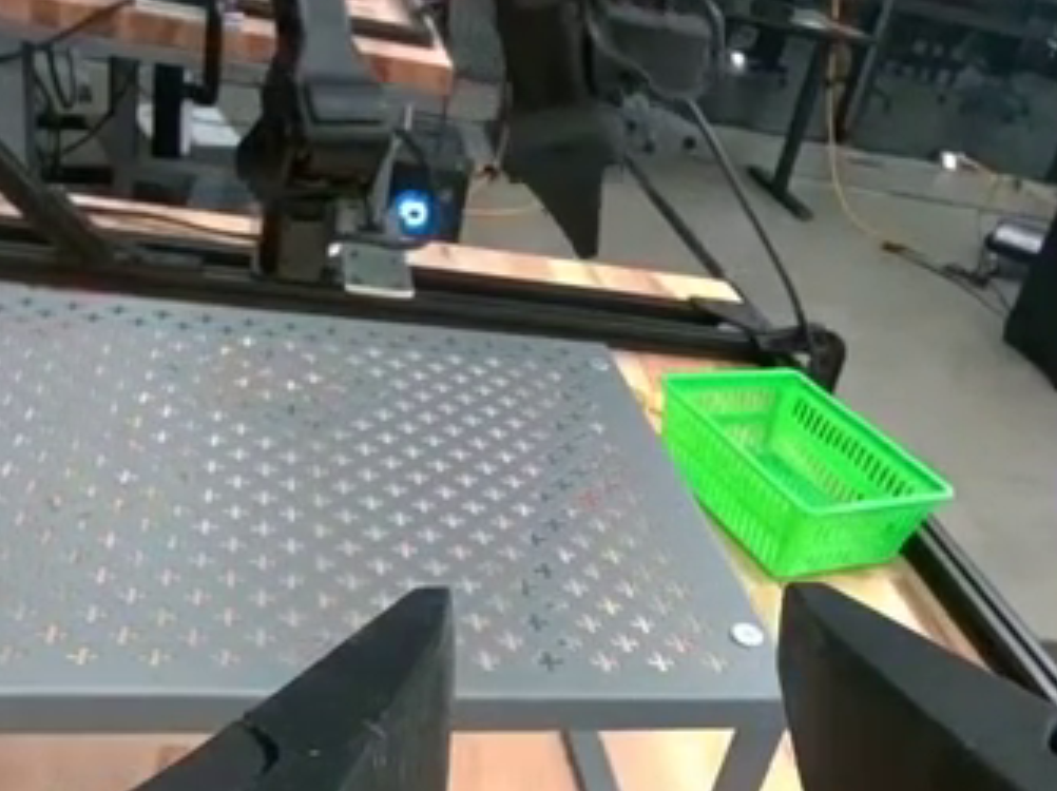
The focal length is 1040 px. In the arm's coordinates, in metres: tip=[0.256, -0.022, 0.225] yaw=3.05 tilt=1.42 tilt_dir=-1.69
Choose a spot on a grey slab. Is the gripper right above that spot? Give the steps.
Grey slab: at (137, 476)
Where the gripper would land: below the picture
Offset right in the picture ≈ -0.113 m
Offset up in the picture ≈ 0.172 m
Picture right, in the arm's axes = (cos(yaw), sin(yaw)) = (cos(3.05), sin(3.05)) = (-0.996, 0.091)
Picture up, in the arm's axes = (-sin(yaw), cos(yaw)) = (-0.091, -0.996)
Move = offset right × picture right + offset up × picture up = -0.113 × (-0.996, 0.091) + 0.172 × (-0.091, -0.996) = (0.097, -0.182) m
Goal = tip + move = (0.256, -0.022) + (0.097, -0.182) = (0.353, -0.204) m
Length of the move = √(0.097² + (-0.182)²) = 0.206 m
Lined up (within 0.02 m)? 0.206 ≥ 0.02, so no
